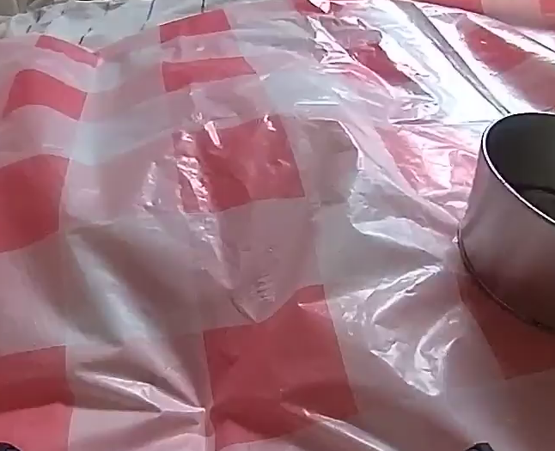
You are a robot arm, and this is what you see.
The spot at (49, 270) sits 8.5in from the camera.
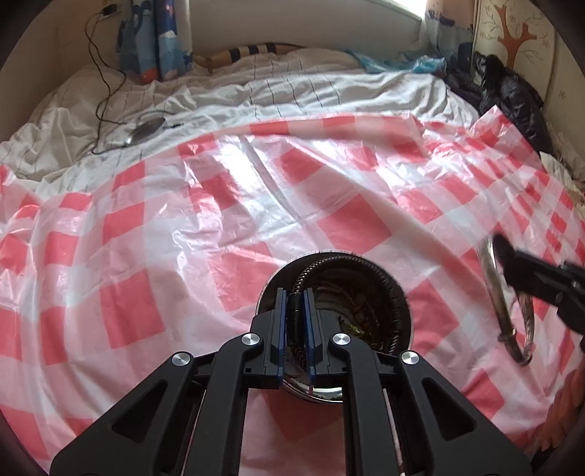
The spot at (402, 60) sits 31.3in from the camera.
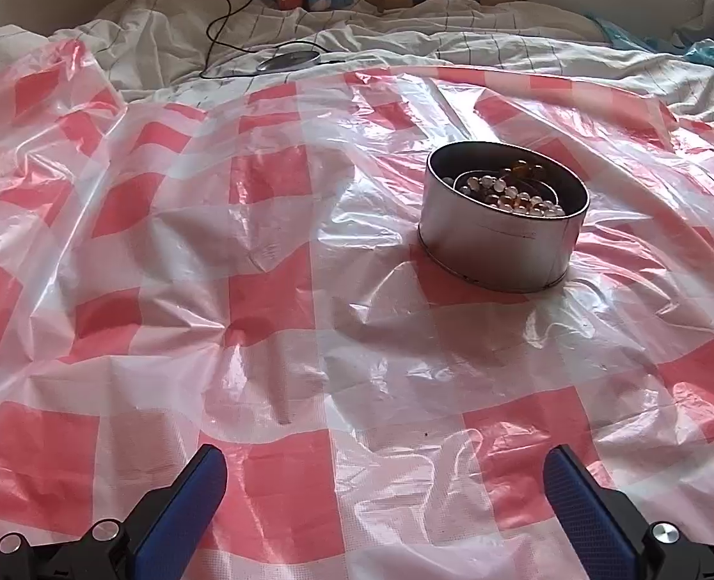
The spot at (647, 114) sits 15.1in from the camera.
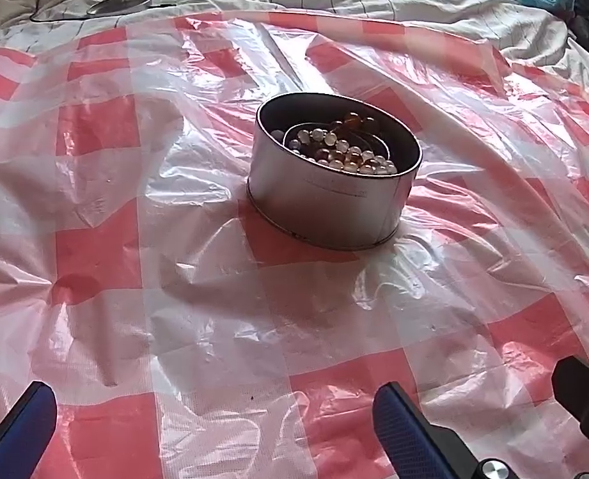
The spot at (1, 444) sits 2.4in from the camera.
